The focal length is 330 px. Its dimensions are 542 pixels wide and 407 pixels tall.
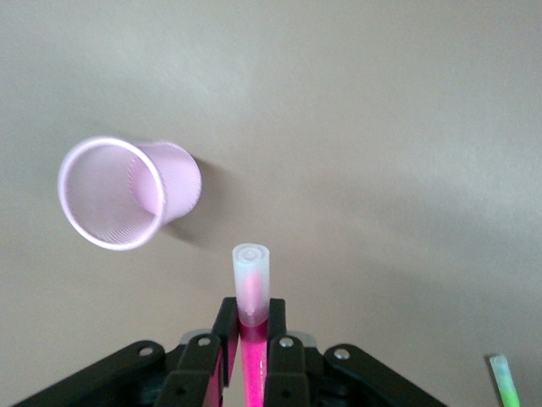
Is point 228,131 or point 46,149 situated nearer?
point 228,131

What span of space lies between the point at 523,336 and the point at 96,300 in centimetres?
47.4

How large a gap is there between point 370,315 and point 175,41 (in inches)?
13.62

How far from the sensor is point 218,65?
1.047 ft

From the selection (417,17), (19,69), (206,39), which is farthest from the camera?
(19,69)

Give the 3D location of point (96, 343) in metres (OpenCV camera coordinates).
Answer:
(-0.219, 0.169, 0.402)

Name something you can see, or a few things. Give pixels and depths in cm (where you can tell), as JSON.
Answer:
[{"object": "pale pink mesh cup", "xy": [128, 192]}, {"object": "marker", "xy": [251, 288], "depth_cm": 14.2}]

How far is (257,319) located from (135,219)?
220mm

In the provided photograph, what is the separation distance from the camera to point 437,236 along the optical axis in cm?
32.7

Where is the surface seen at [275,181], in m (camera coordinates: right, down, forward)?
(0.002, -0.026, 0.335)

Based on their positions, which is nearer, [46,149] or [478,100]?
[478,100]

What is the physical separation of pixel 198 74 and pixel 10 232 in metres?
0.294

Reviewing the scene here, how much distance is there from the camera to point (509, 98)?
0.964 ft

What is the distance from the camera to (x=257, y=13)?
30.6 centimetres

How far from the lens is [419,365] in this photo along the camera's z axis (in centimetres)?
35.8

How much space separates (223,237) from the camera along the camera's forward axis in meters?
0.355

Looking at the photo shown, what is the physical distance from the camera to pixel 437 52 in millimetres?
294

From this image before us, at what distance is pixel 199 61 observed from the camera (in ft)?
1.052
